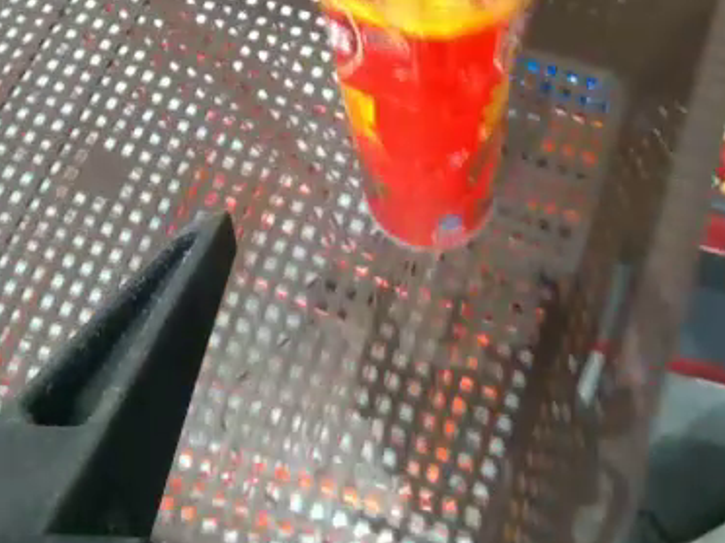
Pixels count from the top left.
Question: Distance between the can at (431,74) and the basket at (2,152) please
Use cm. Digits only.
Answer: 27.4

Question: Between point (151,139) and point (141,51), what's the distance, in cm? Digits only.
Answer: 5.1

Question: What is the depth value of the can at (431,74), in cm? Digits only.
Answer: 15.8

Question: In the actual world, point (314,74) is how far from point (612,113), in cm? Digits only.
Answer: 15.2

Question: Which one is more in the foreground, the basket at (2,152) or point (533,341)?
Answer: point (533,341)

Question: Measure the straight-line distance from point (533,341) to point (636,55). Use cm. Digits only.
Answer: 14.6

